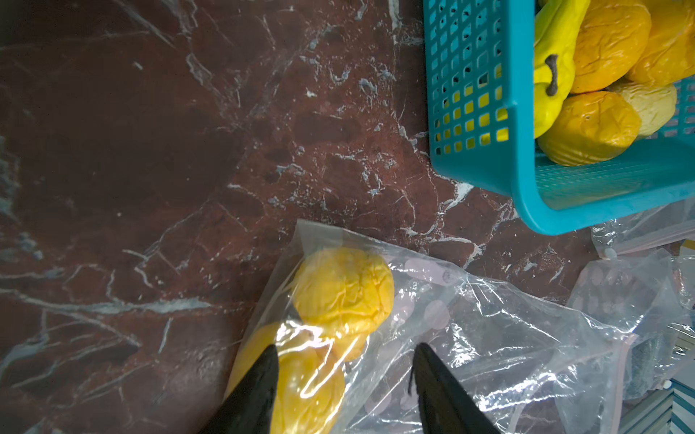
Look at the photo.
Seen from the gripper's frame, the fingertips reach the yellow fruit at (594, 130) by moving 231 mm to the right, 52 mm up and 173 mm forward.
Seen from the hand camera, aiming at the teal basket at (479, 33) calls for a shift up.
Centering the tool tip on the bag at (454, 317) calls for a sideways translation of 113 mm to the right.
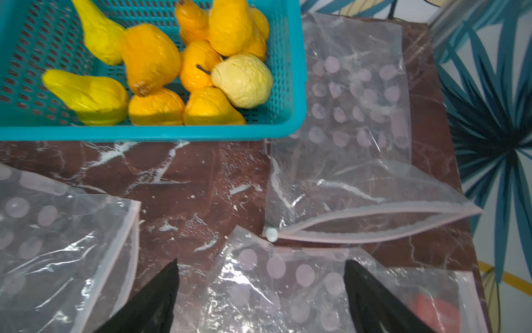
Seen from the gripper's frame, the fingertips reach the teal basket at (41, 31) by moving 299 mm to the left, 124 mm up and 233 mm forward.
